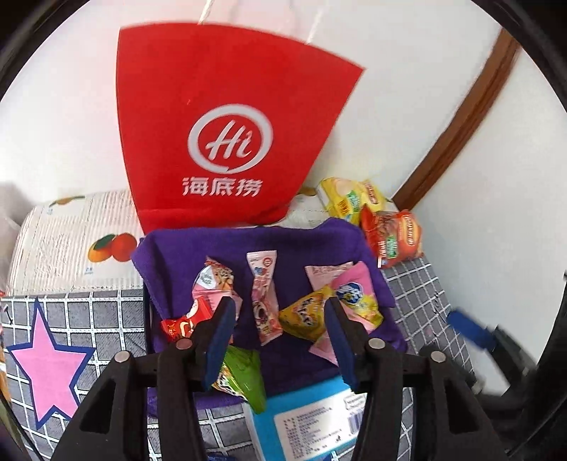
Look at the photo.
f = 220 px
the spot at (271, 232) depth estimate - 30.6 cm
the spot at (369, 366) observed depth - 6.8 cm
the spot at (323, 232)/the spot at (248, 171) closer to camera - the spot at (248, 171)
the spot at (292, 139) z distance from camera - 21.3 cm
